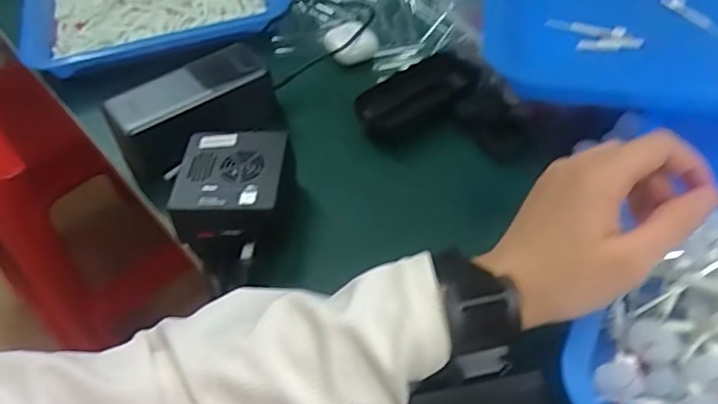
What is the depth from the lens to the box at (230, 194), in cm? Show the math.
Edges: (168, 197), (288, 196)
Actual span across the view ≈ 8.4 cm
Span in pixels = √((288 - 168)² + (197 - 196)²) = 120 px
Focal length ≈ 570 px
Depth = focal length · actual span / span in pixels = 570 · 8.4 / 120 = 39.9 cm
